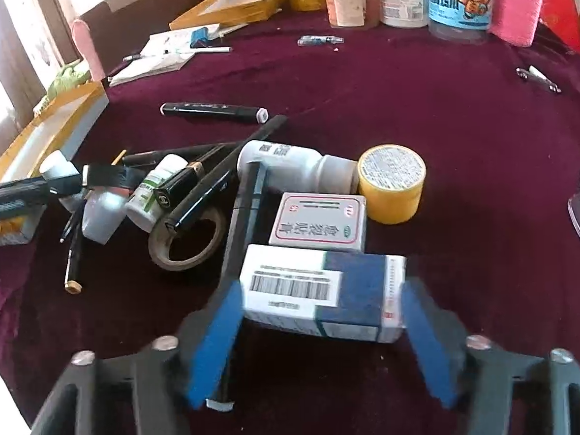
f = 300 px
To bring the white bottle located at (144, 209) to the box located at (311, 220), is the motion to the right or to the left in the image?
right
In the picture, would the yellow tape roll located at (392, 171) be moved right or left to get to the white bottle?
left
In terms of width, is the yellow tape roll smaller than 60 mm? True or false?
true
